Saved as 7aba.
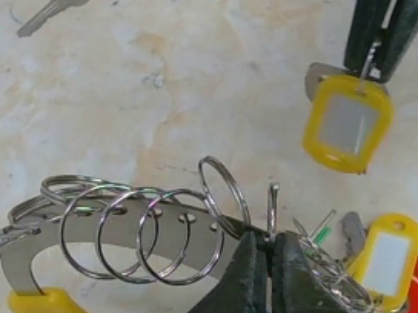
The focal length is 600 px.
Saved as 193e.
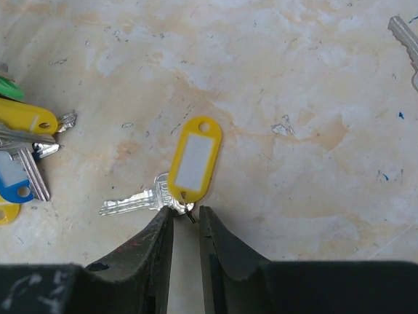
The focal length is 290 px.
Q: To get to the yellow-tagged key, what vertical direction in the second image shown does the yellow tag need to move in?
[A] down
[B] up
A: B
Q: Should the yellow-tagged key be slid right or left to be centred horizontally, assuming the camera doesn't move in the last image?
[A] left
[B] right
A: B
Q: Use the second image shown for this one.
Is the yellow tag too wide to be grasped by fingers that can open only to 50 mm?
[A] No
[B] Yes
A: A
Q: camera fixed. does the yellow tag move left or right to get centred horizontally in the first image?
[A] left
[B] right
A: A
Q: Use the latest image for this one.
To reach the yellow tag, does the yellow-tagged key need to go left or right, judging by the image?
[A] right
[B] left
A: A
